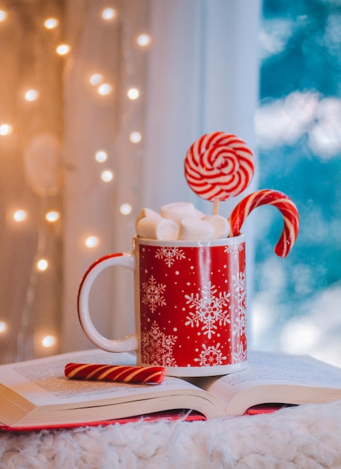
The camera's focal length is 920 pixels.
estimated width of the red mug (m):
0.097
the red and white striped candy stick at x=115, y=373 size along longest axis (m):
0.068
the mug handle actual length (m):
0.069
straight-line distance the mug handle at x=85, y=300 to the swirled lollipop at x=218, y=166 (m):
0.143
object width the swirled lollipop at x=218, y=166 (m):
0.051
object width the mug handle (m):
0.049
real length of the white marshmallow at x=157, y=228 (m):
0.031
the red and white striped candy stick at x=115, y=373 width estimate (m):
0.011
